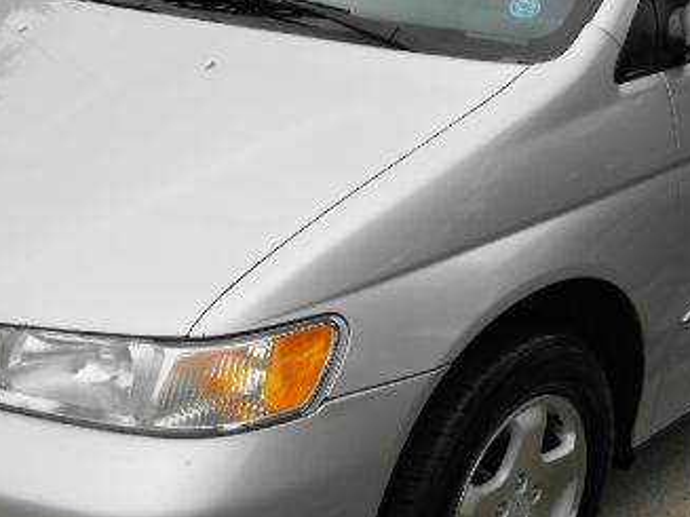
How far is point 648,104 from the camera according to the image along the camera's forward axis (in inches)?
114

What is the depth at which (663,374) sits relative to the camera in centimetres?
309

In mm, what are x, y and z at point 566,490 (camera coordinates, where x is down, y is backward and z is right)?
(476, -2899, 455)

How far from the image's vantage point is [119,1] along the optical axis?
332cm

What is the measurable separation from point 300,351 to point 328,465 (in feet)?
0.61

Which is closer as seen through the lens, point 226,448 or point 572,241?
point 226,448

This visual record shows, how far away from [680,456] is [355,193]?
1.78 meters

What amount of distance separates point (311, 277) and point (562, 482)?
0.88 meters

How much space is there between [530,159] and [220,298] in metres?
0.71

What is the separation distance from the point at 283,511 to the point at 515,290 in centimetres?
62

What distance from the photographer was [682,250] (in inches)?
118

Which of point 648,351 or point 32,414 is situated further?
point 648,351

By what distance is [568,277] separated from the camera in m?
2.68

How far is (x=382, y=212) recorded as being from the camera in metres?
2.38

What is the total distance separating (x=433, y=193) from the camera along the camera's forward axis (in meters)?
2.45

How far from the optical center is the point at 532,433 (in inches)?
107

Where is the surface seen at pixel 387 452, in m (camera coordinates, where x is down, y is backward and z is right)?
(0.32, -2.35, 0.07)

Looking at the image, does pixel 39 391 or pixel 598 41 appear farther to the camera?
pixel 598 41

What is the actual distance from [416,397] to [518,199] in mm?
450

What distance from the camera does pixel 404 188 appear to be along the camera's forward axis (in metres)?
2.43

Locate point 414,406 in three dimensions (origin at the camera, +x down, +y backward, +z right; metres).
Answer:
(0.25, -2.37, 0.12)
